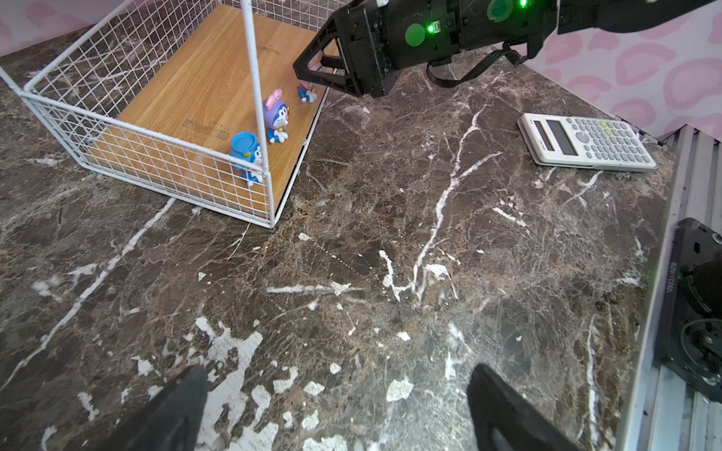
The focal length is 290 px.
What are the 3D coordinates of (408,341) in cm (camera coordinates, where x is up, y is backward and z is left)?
(-9.3, -25.7, -3.9)

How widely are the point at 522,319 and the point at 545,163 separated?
0.202 metres

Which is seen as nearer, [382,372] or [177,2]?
[382,372]

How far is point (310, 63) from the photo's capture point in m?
0.288

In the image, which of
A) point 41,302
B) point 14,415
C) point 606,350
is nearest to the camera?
point 14,415

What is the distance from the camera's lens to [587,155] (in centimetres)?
39.9

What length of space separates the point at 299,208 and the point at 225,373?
148 mm

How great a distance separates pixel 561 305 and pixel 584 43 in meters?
0.461

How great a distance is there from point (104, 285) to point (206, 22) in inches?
13.43

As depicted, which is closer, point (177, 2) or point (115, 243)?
point (115, 243)

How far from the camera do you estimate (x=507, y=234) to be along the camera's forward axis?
13.10 inches

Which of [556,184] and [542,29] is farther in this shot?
[556,184]

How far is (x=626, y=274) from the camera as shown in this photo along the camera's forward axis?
1.123 feet

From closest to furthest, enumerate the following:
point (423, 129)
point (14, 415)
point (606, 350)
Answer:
point (14, 415)
point (606, 350)
point (423, 129)

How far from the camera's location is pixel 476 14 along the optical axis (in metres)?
0.205

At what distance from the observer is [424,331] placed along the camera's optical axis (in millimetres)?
264

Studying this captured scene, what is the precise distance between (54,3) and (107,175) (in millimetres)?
279

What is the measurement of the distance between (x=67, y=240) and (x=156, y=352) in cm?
12.6

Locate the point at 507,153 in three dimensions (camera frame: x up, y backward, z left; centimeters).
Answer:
(8.9, -39.2, -18.8)

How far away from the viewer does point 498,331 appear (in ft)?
0.917

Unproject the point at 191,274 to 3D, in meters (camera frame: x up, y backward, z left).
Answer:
(-0.039, -0.239, 0.147)

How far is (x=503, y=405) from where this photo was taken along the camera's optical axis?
0.273 ft

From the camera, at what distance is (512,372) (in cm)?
26.6
